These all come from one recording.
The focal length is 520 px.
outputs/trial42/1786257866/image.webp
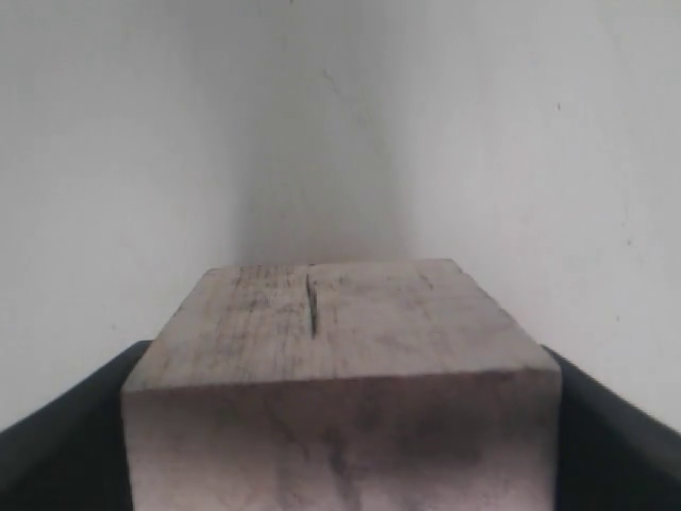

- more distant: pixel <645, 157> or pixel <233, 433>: pixel <645, 157>
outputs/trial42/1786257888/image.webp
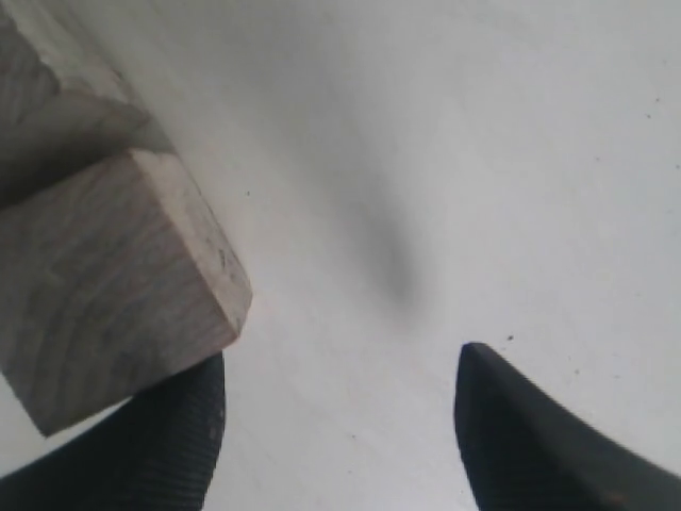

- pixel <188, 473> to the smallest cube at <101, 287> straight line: 3.7 centimeters
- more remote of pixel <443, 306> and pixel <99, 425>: pixel <443, 306>
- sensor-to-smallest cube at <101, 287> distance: 9.4 centimeters
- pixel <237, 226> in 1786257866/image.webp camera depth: 20.7 centimeters
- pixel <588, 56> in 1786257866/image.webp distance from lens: 24.8 centimeters
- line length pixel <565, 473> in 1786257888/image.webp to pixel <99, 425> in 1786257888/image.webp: 6.8 centimeters
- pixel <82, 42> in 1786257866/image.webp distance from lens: 21.9 centimeters
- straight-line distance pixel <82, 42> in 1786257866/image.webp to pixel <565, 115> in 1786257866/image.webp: 21.1 centimeters
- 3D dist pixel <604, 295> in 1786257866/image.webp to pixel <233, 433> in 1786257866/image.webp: 18.3 centimeters
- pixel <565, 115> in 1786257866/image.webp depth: 23.9 centimeters
